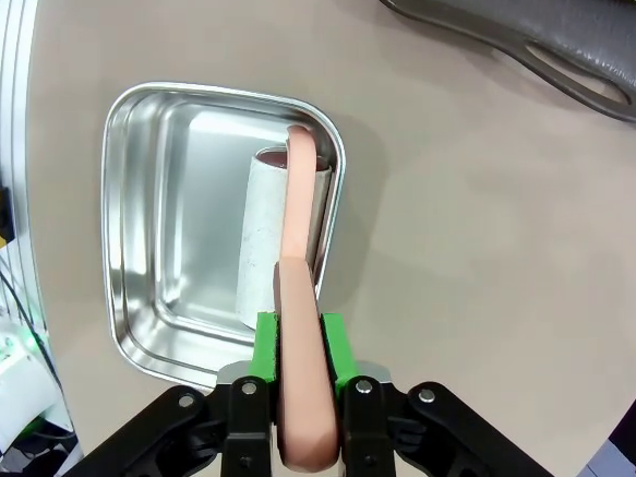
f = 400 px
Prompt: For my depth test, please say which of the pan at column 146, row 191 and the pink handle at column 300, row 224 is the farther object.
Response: pan

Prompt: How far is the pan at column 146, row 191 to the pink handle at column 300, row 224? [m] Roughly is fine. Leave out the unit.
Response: 0.12

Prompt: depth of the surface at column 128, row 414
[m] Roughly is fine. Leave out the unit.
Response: 0.34

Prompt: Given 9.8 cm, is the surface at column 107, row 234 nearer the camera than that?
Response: no

